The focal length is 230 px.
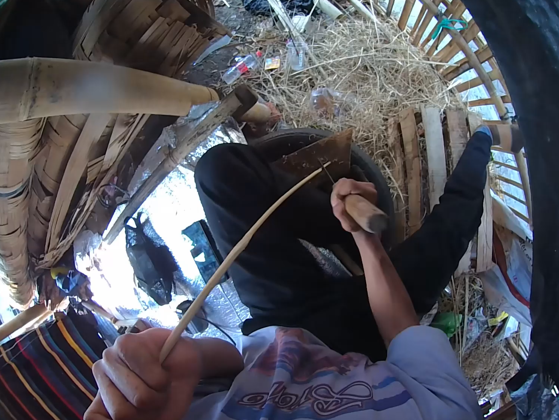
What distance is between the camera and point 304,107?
88.7 cm

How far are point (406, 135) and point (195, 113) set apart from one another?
0.66 metres

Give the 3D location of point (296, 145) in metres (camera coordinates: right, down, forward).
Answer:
(0.051, -0.193, 0.677)

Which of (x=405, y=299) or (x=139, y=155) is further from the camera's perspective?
(x=139, y=155)

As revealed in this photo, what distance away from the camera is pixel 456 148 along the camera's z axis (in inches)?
23.33

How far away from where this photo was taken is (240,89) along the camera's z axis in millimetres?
466

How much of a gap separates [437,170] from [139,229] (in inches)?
38.81

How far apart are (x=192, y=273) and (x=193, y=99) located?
1.531 ft

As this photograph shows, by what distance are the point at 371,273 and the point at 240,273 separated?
240 mm

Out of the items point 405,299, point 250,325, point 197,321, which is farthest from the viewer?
point 197,321

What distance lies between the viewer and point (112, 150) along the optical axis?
0.45 metres

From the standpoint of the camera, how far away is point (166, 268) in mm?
645

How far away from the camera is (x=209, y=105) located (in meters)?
0.47

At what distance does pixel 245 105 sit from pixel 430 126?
0.58m

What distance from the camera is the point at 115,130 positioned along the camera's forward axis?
40.7 cm

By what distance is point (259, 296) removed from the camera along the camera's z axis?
16.72 inches

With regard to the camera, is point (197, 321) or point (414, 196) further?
point (414, 196)

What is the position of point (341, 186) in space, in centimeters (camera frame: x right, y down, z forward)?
(10.2, -3.8, 36.8)

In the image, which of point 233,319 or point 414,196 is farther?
point 414,196

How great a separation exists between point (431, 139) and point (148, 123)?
0.90m

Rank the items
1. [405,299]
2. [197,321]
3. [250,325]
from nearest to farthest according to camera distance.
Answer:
[405,299], [250,325], [197,321]

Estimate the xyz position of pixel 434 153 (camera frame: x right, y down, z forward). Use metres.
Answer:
(0.501, -0.178, 0.607)

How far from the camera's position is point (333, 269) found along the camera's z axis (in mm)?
534
